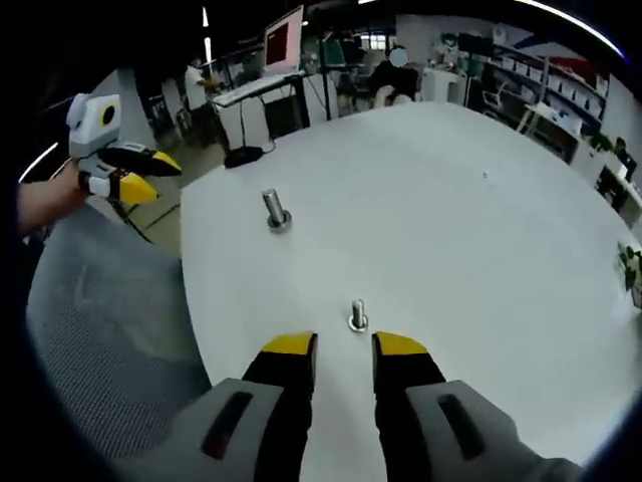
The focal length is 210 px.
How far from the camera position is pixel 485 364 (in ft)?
0.509

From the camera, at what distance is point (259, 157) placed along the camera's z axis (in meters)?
0.485

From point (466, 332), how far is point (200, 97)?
3.620 m

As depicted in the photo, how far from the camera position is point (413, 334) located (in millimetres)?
194

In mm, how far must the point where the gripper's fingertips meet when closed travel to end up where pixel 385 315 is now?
97

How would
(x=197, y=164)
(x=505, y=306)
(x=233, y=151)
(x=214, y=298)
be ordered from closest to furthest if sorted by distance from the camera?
(x=505, y=306)
(x=214, y=298)
(x=233, y=151)
(x=197, y=164)

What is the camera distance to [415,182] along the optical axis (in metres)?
0.355

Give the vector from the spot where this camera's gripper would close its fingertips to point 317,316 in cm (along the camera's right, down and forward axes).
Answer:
(-3.2, 2.8, 9.3)

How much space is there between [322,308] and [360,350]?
0.063 m

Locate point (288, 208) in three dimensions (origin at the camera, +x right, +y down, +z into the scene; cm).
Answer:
(-7.9, -5.3, 34.3)

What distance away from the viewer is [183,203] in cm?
41.8

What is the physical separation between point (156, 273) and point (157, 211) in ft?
8.321

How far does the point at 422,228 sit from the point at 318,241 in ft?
0.486

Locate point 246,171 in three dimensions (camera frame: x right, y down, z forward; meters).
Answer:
(-0.214, -0.164, 0.454)

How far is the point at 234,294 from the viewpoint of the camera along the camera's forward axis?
0.808 ft

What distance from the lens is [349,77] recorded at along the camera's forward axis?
2178 millimetres

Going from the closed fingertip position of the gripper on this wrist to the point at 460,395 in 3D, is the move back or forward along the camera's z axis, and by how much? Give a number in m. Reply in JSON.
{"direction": "back", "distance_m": 0.085}

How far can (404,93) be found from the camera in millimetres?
1762

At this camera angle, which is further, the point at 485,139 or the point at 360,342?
the point at 485,139

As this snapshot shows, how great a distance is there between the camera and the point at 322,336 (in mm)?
205

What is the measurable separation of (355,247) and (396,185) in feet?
0.508

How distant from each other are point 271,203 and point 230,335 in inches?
7.02

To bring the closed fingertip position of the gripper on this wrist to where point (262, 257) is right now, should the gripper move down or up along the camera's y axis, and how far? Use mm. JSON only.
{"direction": "up", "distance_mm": 31}

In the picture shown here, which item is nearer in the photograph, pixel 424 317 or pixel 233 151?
pixel 424 317

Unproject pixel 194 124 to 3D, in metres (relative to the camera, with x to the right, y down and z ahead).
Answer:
(-2.352, -1.922, 2.527)

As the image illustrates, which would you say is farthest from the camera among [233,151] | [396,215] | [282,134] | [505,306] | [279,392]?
[282,134]

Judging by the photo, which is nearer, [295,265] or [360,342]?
[360,342]
